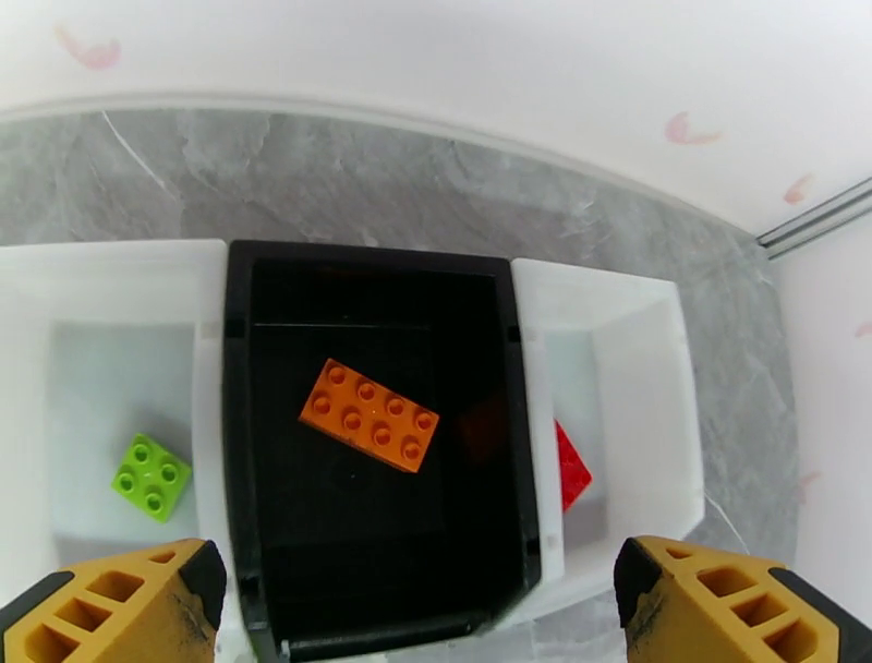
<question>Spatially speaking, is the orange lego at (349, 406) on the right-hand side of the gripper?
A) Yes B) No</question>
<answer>B) No</answer>
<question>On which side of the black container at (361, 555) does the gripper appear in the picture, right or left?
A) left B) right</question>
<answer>B) right</answer>
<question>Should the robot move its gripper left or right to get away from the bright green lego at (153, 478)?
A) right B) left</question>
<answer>A) right</answer>
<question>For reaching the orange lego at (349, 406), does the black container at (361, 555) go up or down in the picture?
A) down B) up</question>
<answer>B) up</answer>
